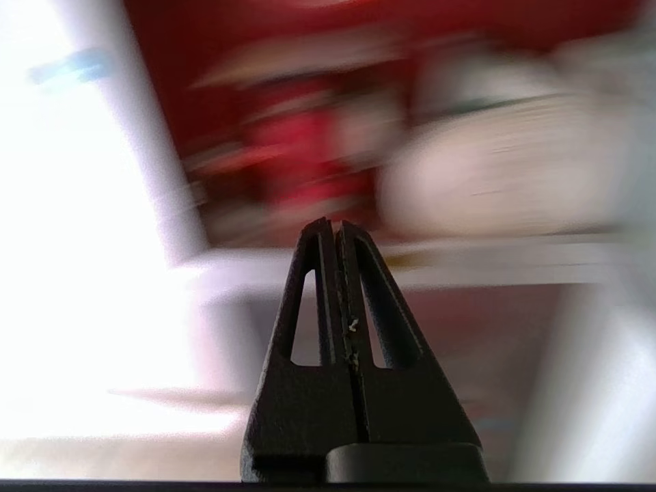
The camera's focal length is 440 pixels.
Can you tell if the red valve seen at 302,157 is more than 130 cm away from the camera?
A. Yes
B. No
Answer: B
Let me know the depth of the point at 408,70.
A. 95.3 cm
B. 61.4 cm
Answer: B
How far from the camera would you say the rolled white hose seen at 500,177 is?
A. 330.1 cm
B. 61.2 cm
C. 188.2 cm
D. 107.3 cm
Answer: B
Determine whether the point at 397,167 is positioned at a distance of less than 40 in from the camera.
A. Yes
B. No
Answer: A
